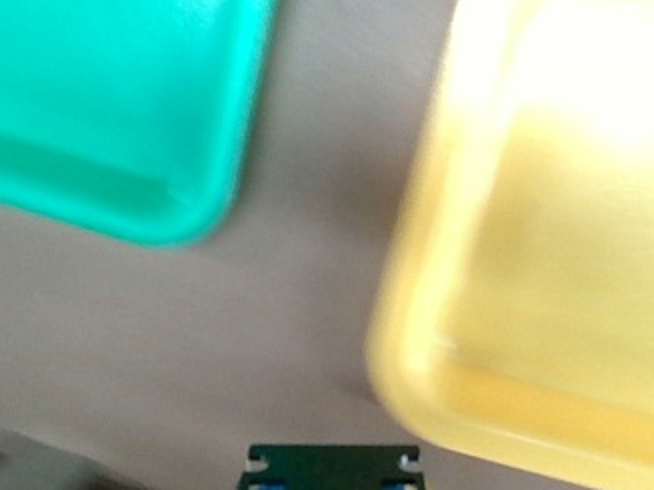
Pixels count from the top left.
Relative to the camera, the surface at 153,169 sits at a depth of 30.5 cm.
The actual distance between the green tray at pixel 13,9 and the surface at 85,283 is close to 10.6 cm.
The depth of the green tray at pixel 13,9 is 30.3 cm.
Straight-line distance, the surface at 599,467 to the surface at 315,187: 14.9 cm.
